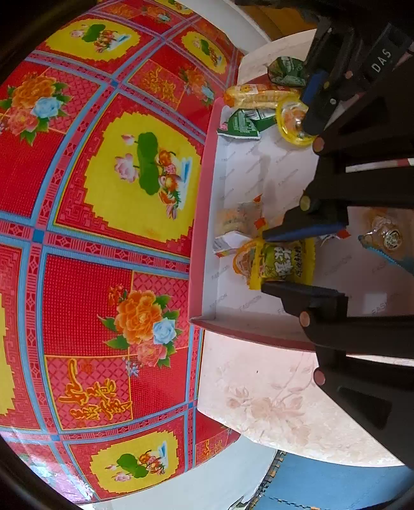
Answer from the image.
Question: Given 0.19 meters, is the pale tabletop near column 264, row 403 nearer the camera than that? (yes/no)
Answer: yes

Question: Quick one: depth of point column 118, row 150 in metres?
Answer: 0.118

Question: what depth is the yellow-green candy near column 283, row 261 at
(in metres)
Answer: 0.112

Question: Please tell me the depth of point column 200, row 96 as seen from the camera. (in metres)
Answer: 0.183

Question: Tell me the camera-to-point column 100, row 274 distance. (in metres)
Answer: 0.114

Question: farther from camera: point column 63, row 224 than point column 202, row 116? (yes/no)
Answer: no

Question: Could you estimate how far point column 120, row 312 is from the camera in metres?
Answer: 0.123

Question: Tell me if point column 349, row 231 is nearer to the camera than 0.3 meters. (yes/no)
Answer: yes

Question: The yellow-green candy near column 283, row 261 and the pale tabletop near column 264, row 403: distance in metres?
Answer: 0.118

